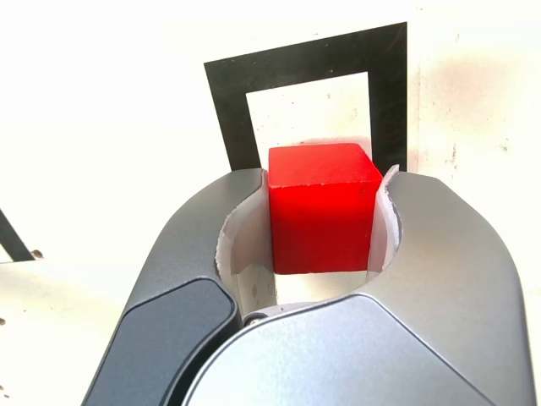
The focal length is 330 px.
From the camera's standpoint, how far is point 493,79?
6.10 inches

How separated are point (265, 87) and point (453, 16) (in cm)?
9.0

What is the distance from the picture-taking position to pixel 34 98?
186 mm

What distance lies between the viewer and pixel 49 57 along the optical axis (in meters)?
0.173

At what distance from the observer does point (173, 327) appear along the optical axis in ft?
0.213

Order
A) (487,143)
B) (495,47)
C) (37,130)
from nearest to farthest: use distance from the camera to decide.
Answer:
(495,47)
(487,143)
(37,130)

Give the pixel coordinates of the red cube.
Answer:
(321, 224)

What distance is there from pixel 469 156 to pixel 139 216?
0.655 ft

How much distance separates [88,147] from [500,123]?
22.7 centimetres

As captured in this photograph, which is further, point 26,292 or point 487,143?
point 26,292

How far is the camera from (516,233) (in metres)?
0.193

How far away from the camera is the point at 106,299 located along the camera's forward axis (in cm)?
26.1

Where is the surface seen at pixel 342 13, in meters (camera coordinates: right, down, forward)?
(0.034, -0.087, 0.149)

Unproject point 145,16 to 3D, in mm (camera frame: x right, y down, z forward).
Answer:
(-59, -91, 159)

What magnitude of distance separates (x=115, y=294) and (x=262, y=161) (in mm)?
166

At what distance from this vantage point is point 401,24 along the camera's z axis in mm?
148

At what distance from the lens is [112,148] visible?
7.68 inches

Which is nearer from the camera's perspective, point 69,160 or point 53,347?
point 69,160
